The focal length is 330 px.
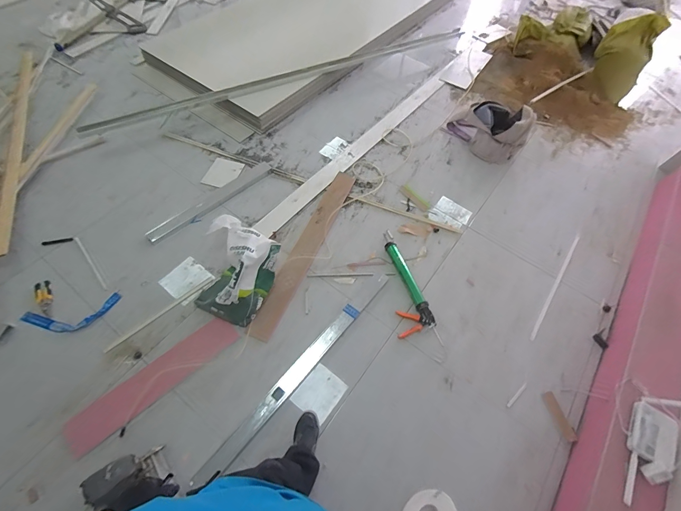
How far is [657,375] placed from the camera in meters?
1.22

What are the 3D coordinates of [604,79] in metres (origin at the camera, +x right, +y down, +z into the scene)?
(1.650, -1.101, 2.076)

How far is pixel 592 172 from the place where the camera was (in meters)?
1.91

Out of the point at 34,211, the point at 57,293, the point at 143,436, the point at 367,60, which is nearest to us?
the point at 143,436

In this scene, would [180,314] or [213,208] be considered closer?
[180,314]

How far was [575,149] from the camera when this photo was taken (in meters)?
2.01

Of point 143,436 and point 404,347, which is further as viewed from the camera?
point 404,347

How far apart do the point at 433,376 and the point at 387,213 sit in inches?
33.93

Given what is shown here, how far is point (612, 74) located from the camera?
80.40 inches

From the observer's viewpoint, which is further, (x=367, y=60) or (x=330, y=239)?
(x=367, y=60)

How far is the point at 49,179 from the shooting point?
1.59 m

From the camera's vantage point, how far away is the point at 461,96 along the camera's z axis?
220.0 centimetres

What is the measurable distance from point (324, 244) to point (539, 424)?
3.893 feet

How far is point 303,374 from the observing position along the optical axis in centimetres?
133.7

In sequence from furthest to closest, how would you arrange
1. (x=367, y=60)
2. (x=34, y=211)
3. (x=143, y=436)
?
(x=367, y=60) → (x=34, y=211) → (x=143, y=436)

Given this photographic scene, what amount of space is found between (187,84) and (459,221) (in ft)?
6.49

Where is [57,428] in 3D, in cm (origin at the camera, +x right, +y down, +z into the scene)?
(-92.7, 56.9, 108.8)

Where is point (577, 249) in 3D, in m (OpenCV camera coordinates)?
(1.211, -0.028, 1.697)

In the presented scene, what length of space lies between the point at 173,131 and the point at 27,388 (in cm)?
142.5

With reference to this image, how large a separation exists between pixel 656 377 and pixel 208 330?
1.72m

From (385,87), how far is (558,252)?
1.48 meters

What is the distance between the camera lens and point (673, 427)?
1.09m

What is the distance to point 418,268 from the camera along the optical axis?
1.66 meters
